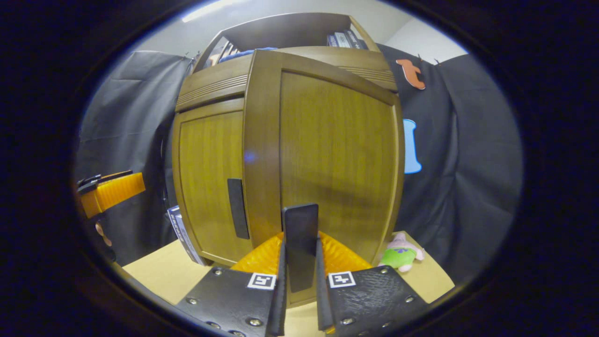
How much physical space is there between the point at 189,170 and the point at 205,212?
125 millimetres

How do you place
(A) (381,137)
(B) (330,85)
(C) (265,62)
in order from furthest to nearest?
1. (A) (381,137)
2. (B) (330,85)
3. (C) (265,62)

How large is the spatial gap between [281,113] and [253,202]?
0.363 ft

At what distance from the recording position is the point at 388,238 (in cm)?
26.7

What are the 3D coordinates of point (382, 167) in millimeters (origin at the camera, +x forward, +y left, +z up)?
(226, -140, 9)

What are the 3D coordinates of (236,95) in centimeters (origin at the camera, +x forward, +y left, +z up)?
(26.3, 13.6, 18.8)

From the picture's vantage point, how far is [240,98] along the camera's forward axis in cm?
26.8

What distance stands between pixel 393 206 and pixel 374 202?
0.063 meters

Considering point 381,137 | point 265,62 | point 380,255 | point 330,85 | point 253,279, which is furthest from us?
point 380,255

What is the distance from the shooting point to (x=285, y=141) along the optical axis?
158 millimetres

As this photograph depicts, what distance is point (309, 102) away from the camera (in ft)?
0.536

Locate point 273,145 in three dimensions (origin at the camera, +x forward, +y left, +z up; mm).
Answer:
(151, 26, 31)

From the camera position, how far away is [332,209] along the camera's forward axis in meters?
0.195

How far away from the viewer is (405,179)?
60.6 cm

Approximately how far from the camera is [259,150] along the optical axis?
0.144 m

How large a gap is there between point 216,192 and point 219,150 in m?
0.108

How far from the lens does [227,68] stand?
258mm

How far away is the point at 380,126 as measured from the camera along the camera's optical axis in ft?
0.705

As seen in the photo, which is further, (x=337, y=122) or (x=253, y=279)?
(x=337, y=122)

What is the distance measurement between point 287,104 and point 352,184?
0.484 feet

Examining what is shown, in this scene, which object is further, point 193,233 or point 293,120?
point 193,233

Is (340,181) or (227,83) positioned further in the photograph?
(227,83)

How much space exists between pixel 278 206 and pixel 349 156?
11.9 centimetres
